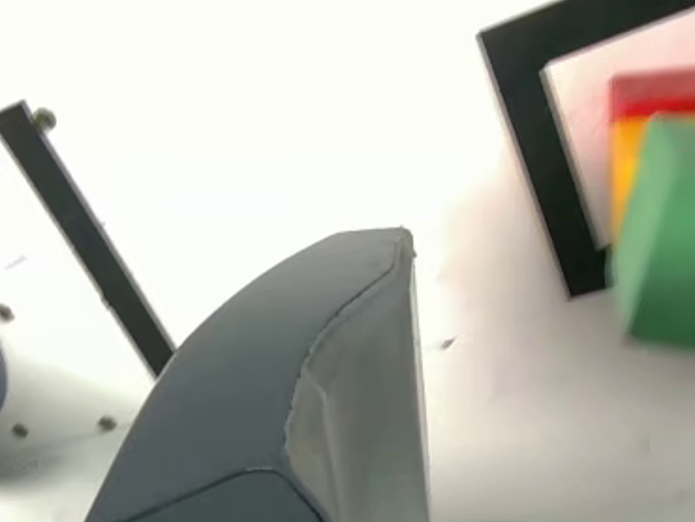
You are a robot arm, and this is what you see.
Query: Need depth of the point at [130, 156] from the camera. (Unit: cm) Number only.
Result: 29.8
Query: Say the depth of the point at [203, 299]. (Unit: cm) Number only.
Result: 31.9
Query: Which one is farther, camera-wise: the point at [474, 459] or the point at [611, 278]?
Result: point at [474, 459]
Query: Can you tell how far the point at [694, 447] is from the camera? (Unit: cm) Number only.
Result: 29.5
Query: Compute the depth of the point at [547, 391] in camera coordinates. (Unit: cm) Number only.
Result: 29.9
